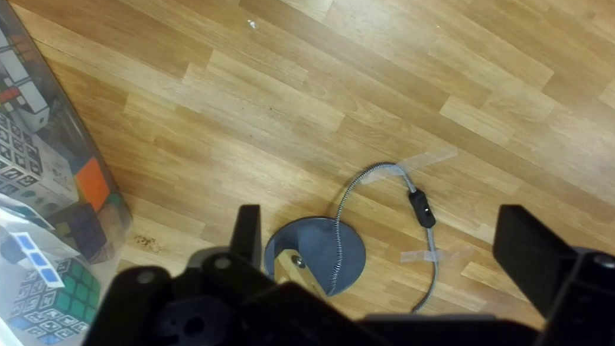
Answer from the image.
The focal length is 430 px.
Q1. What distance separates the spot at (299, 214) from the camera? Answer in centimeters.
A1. 61.2 cm or so.

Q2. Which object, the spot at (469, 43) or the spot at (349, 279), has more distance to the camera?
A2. The spot at (349, 279) lies farther out.

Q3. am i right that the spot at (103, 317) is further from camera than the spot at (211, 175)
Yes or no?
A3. No.

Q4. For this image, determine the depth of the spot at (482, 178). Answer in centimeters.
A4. Around 60.6 cm.

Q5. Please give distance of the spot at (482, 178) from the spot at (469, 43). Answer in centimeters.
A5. Straight line: 19.1 cm.

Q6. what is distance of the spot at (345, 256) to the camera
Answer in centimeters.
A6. It's 63.5 cm away.

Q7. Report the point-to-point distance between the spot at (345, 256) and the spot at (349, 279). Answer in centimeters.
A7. Around 4.3 cm.

